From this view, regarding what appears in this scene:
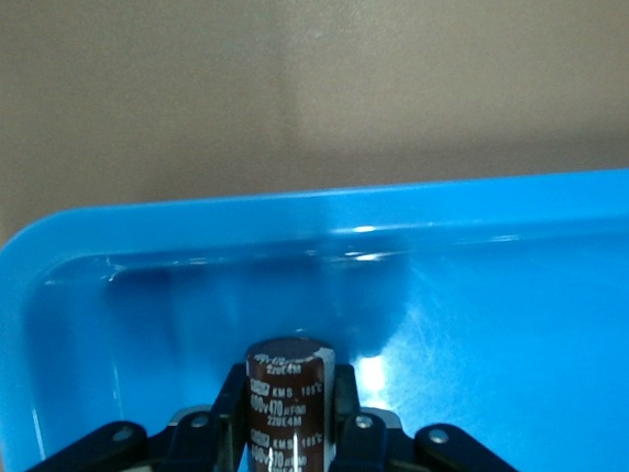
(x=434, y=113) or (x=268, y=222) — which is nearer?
(x=268, y=222)

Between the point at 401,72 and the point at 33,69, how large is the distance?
0.12 metres

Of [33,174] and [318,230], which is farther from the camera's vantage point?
[33,174]

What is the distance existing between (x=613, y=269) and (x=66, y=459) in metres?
0.19

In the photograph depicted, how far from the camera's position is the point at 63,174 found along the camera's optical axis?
147mm

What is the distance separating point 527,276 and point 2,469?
0.21 meters

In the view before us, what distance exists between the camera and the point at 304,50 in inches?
5.73

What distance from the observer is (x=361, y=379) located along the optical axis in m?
0.16

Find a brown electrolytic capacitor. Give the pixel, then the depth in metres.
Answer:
[287, 390], 0.127 metres

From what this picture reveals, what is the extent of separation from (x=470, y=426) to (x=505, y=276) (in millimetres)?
61

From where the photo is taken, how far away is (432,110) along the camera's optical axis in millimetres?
150

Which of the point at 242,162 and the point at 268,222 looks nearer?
the point at 268,222

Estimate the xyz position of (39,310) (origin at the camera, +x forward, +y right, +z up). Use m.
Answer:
(0.126, -0.082, -0.022)

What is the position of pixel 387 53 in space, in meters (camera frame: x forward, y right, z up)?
(0.147, 0.025, 0.063)

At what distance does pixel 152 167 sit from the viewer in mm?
148

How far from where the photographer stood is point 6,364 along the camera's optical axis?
124mm

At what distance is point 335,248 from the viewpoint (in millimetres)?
148

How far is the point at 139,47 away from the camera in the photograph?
14.3cm
